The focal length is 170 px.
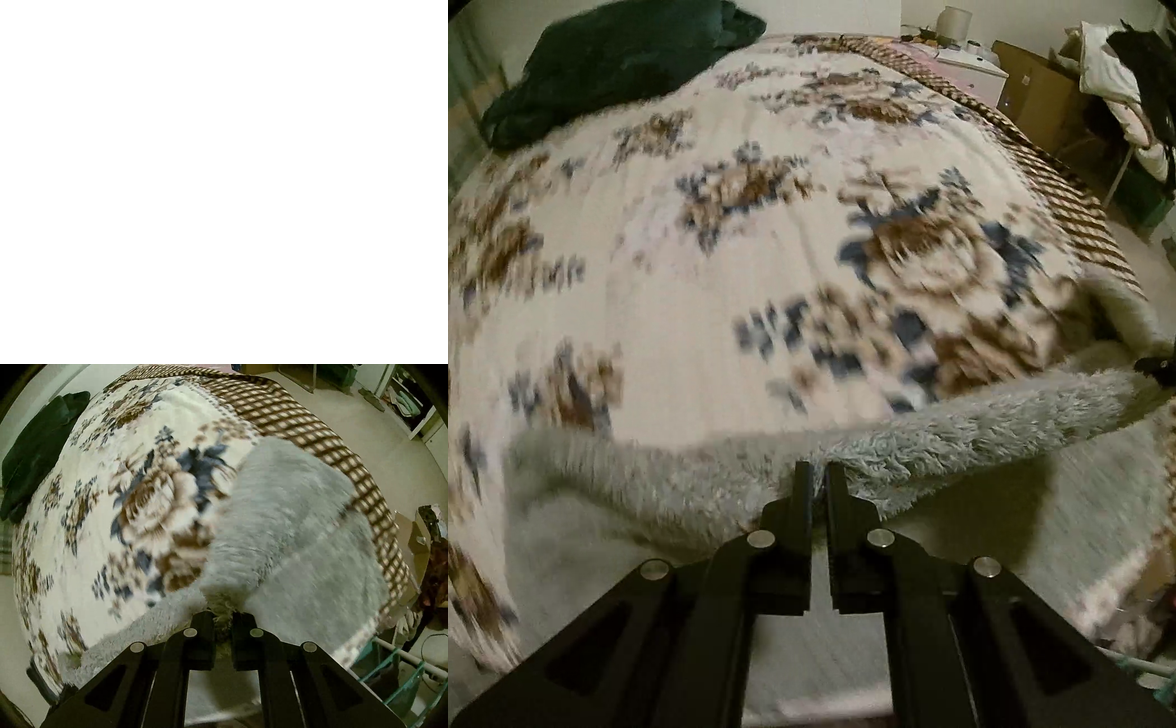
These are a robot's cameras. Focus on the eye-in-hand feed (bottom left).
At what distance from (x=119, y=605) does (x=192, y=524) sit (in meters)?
0.14

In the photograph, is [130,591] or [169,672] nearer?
[169,672]

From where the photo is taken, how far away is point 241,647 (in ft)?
0.23

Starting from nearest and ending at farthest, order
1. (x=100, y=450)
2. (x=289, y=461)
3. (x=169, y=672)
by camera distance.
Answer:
1. (x=169, y=672)
2. (x=289, y=461)
3. (x=100, y=450)

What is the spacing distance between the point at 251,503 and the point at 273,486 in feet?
0.09

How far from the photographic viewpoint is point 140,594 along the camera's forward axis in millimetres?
181

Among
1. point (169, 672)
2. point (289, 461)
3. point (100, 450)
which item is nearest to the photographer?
point (169, 672)

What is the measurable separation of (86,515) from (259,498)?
0.920ft

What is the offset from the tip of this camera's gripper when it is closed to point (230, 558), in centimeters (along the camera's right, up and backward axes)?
(0.7, 3.3, -3.0)

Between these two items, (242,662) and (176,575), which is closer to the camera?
(242,662)

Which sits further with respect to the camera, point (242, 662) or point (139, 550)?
point (139, 550)

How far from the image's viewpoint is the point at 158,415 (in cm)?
20.8

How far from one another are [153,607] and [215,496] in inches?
5.42

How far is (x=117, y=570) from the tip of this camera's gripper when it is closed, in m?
0.15

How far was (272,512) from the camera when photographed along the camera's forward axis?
0.16 metres

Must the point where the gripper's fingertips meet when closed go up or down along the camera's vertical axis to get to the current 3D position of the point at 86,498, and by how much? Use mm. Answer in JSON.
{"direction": "up", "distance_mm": 139}

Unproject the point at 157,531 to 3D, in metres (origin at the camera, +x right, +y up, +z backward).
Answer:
(-0.072, 0.025, -0.182)

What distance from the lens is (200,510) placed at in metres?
0.17

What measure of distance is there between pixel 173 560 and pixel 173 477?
0.317 feet

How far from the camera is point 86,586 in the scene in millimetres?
205

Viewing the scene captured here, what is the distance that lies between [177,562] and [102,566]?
12.6 centimetres

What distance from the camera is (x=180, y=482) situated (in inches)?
7.07

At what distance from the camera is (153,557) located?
18.1cm

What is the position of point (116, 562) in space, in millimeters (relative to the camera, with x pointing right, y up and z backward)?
(-137, -11, -194)

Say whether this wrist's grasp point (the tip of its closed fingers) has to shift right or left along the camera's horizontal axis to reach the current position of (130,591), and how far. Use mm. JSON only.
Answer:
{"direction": "left", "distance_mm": 112}

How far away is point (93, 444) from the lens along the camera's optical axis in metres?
0.26

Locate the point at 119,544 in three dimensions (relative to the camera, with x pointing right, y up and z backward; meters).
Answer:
(-0.133, 0.013, -0.196)
